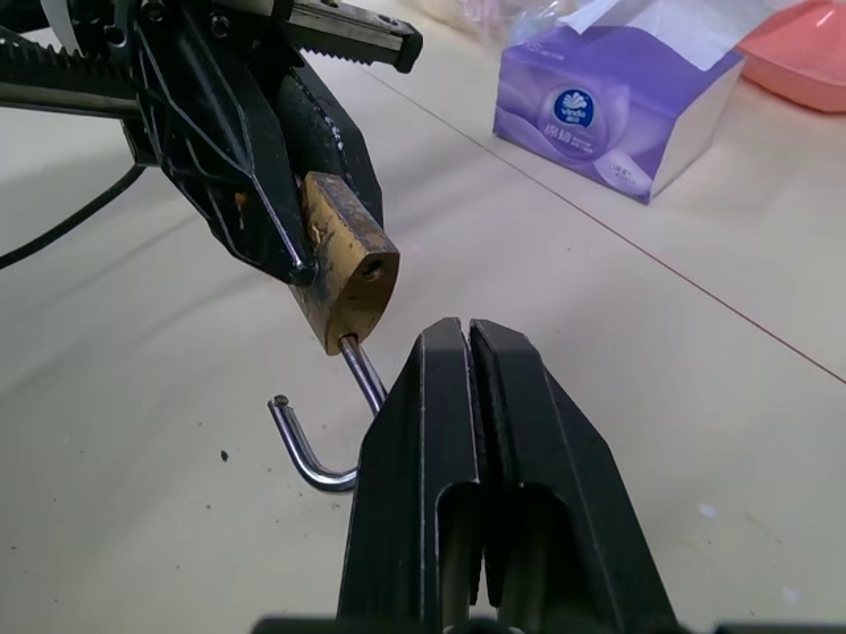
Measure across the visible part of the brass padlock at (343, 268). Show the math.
Actual span ≈ 3.1 cm
Edges: (332, 355), (354, 194)
Span in pixels = √((354 - 332)² + (355 - 194)²) = 162 px
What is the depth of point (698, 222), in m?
0.289
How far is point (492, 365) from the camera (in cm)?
7.9
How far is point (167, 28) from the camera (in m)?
0.107
